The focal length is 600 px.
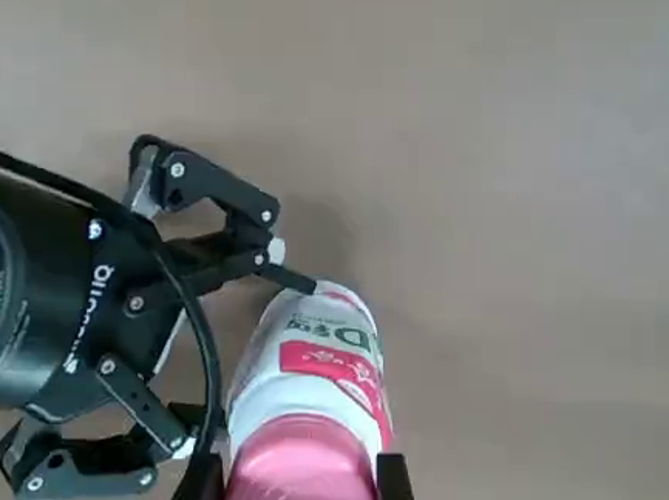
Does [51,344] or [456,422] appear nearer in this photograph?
[51,344]

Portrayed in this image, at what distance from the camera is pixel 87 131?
0.338m

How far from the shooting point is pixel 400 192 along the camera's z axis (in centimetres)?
34.0

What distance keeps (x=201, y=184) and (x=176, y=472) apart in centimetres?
20.8

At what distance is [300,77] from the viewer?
0.336 meters

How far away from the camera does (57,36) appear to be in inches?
13.18

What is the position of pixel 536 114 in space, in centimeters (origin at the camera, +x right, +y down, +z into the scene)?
(11.4, -7.6, 33.7)

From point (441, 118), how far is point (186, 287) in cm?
19.5

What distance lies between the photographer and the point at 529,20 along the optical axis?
1.095 feet

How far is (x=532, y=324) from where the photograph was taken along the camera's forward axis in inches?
13.59

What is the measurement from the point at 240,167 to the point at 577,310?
8.28 inches

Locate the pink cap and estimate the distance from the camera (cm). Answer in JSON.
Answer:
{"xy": [298, 497], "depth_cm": 14.8}

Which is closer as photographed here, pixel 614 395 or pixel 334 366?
pixel 334 366

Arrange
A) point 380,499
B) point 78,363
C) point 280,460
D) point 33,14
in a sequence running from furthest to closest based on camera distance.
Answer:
point 33,14 > point 78,363 > point 280,460 > point 380,499

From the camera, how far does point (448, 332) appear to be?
34.6cm

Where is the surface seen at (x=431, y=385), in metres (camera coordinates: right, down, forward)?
(0.057, 0.079, 0.348)

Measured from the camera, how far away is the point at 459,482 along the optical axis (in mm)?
352

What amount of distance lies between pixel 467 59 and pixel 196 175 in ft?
0.617
